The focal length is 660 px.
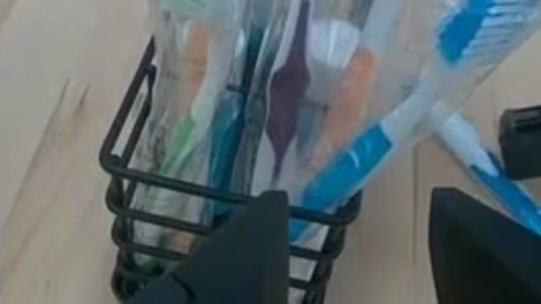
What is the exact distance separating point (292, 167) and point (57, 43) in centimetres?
20.4

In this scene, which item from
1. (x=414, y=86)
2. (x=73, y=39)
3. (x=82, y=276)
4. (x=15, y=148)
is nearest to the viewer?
(x=414, y=86)

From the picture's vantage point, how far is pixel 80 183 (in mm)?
298

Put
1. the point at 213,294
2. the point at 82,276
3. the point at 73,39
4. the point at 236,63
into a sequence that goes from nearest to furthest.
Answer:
1. the point at 213,294
2. the point at 236,63
3. the point at 82,276
4. the point at 73,39

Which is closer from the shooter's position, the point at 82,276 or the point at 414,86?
the point at 414,86

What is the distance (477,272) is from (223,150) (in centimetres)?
11.3

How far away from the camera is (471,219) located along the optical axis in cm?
9.1

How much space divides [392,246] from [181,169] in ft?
0.452

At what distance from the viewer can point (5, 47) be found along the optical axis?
0.339m

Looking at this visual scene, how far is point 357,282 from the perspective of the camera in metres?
0.283

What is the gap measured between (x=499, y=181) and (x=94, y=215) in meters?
0.186

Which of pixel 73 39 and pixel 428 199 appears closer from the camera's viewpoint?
pixel 428 199

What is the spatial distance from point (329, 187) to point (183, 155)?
0.137ft

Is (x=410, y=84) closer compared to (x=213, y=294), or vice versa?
(x=213, y=294)

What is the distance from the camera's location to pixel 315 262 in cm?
21.2

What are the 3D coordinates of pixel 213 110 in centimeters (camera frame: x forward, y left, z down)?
(17.8, 1.5, -1.1)

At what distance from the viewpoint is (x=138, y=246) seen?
0.739ft

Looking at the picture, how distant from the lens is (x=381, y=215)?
0.303 m

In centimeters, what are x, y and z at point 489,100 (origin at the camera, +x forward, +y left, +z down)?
(34.9, -11.9, -2.8)

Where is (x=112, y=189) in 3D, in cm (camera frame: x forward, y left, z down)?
(20.0, 4.7, 1.1)

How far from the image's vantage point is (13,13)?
13.88 inches

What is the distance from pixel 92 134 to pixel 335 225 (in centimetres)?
16.7

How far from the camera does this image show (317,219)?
0.184m
